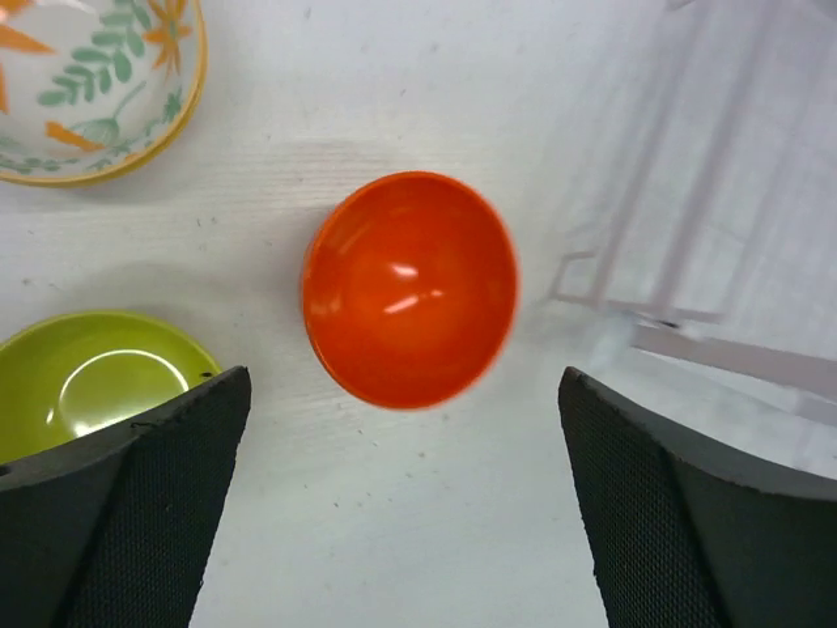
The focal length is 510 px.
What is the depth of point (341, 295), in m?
0.284
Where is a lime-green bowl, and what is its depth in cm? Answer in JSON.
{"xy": [92, 380], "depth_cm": 26.0}
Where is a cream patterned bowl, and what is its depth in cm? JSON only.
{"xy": [92, 79], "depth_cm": 23.6}
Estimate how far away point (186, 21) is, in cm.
21.2
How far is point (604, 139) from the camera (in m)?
0.353
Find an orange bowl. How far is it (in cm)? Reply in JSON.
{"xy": [409, 289], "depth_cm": 29.5}
